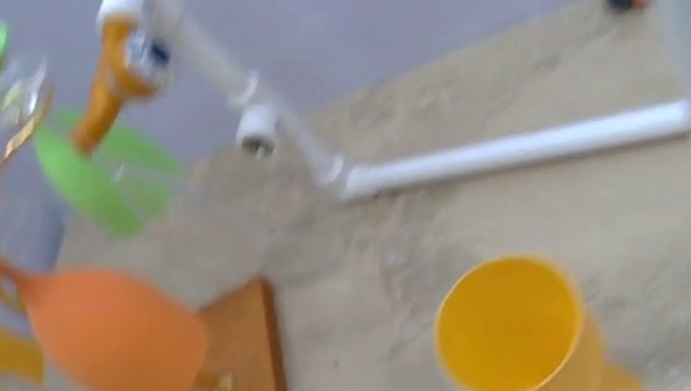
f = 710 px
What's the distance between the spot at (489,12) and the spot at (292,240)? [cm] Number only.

30.2

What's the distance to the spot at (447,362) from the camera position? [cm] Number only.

37.8

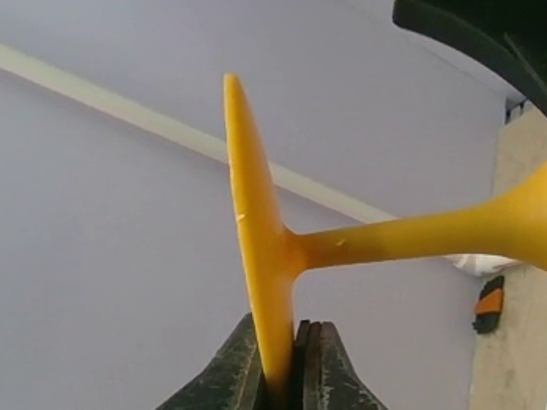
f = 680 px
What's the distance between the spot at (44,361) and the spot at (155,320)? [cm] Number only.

11.2

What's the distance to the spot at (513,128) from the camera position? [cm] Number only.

98.0

